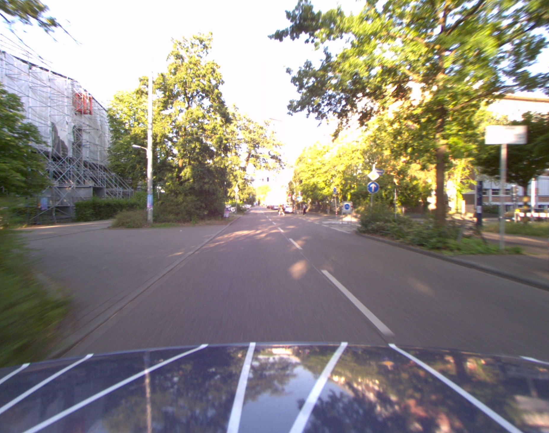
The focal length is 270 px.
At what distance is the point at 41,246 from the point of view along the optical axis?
9478mm

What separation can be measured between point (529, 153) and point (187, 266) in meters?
15.6

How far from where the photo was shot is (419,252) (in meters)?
8.96

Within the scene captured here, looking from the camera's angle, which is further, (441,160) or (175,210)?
(175,210)

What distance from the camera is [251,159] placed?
5039 cm

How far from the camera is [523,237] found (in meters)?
12.7

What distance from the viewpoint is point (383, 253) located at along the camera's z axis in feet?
29.9

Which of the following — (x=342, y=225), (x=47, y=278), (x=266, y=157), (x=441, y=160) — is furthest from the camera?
(x=266, y=157)

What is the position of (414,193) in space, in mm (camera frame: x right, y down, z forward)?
(14406, -2413, 29407)

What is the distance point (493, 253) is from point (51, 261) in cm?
1206

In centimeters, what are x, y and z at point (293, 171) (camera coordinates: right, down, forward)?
(351, -874, 5282)

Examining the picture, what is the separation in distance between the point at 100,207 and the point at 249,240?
1697 cm

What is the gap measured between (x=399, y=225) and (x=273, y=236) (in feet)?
19.6

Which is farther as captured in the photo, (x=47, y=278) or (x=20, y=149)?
(x=20, y=149)

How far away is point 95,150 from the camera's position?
36.0 meters

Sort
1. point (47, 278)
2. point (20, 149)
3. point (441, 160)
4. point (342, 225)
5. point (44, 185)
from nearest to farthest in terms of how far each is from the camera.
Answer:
point (47, 278) < point (441, 160) < point (20, 149) < point (44, 185) < point (342, 225)

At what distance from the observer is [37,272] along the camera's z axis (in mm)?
6074

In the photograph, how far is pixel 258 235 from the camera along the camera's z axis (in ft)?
47.4

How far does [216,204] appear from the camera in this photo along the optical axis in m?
22.3

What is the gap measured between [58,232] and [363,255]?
48.6 ft

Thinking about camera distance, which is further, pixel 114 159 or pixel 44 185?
pixel 114 159

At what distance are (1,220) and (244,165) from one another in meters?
51.1

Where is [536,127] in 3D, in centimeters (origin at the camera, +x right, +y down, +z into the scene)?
(1156, -397, 1289)
